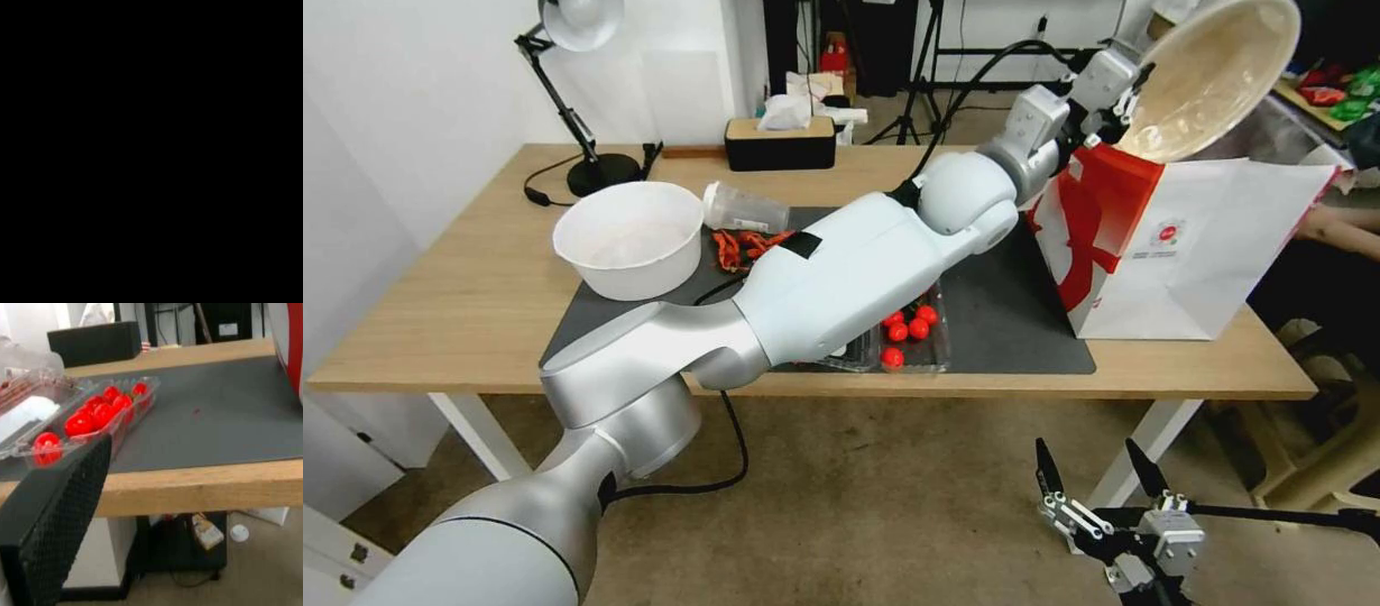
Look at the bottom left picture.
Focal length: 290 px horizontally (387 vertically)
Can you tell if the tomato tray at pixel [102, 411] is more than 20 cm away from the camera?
Yep
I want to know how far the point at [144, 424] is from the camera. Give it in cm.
Looks like 39.1 cm.
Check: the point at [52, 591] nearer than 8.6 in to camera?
Yep
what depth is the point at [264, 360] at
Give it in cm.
Approximately 56.0 cm.
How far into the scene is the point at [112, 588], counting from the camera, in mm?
1255 mm, roughly.
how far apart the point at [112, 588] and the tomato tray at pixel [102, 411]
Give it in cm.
Best guess: 100.8 cm.
